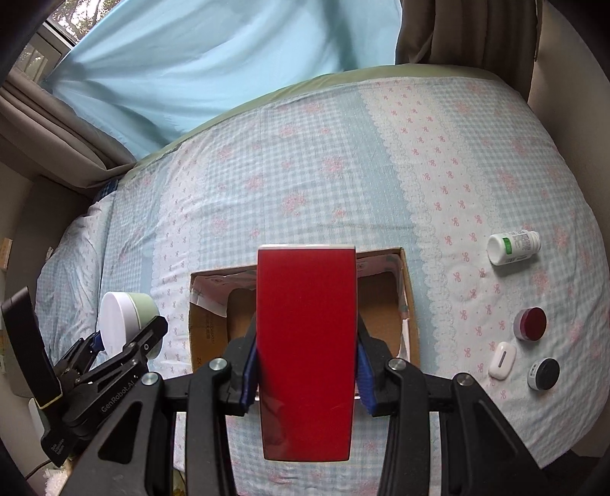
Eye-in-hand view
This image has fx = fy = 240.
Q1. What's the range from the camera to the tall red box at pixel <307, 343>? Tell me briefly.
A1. It's about 3.4 inches away.

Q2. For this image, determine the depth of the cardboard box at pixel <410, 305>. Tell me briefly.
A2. I'd say 9.5 inches.

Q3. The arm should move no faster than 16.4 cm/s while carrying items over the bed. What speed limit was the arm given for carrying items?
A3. The arm's speed limit is 16.4 cm/s.

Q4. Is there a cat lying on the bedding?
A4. No, there isn't.

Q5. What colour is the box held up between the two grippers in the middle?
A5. The box is red.

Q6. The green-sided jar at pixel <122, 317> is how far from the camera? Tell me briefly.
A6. About 6.0 inches.

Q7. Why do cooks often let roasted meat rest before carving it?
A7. Resting helps the meat hold on to its juices when it is cut.

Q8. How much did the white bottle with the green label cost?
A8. I can't tell what the bottle cost from a photo.

